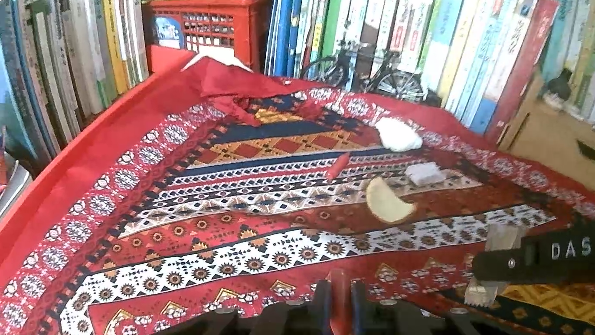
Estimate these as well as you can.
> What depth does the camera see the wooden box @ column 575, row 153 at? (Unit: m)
Roughly 0.358 m from the viewpoint.
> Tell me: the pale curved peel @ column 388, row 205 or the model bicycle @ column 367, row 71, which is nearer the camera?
Looks like the pale curved peel.
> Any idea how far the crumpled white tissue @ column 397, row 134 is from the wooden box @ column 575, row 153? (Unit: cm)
Roughly 25.7 cm.
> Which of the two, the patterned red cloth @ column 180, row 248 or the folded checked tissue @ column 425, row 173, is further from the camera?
The more distant is the folded checked tissue.
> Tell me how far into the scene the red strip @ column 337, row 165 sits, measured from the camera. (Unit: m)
I'd estimate 0.339 m.
